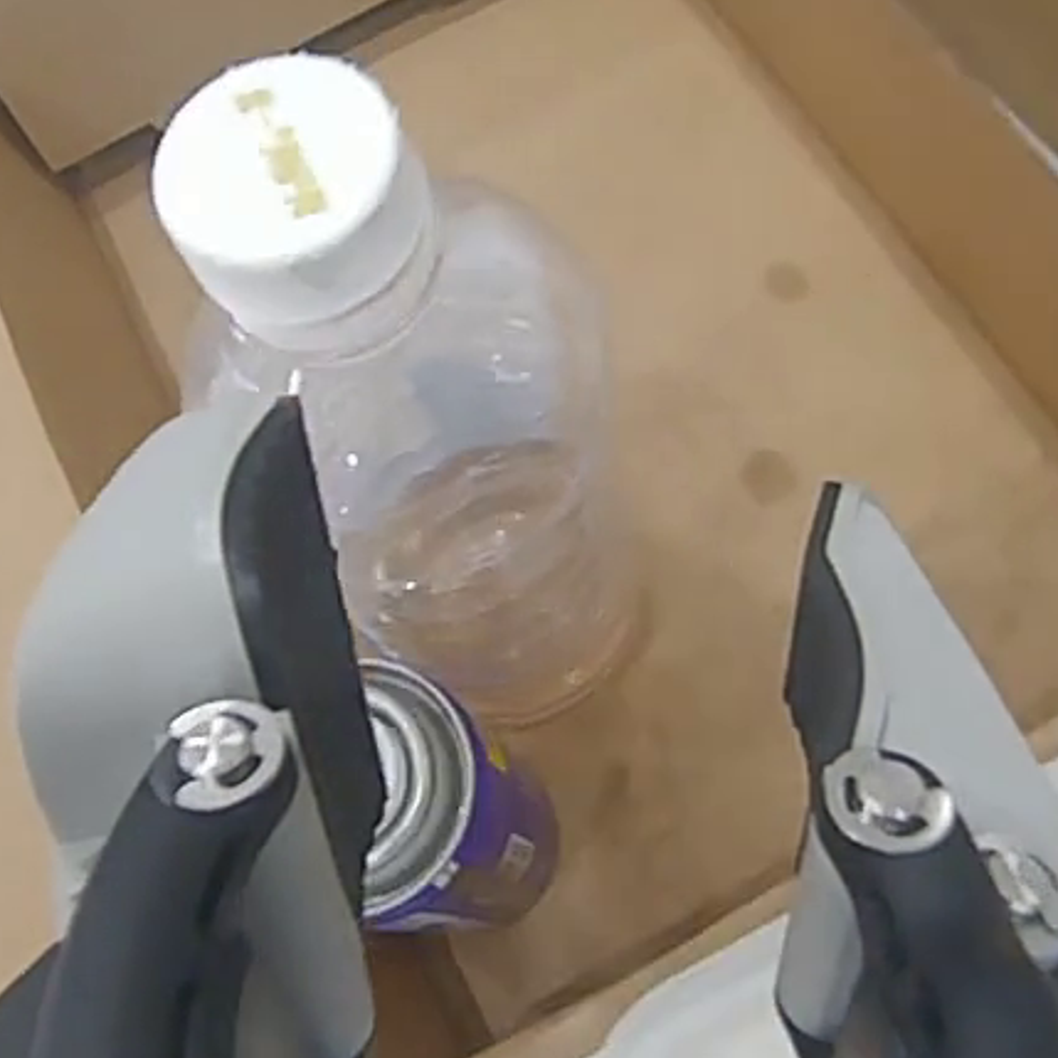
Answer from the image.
Tell me how wide the white cap is.
[A] 6.8in [B] 1.1in [C] 2.1in [D] 3.8in
[B] 1.1in

Could you estimate how far the spray can located at <459, 854> is from the camera?
[A] 7.8in [B] 11.2in [C] 5.4in
[A] 7.8in

Tell me the distance from the viewpoint to the white cap.
[A] 5.3in [B] 2.7in
[A] 5.3in

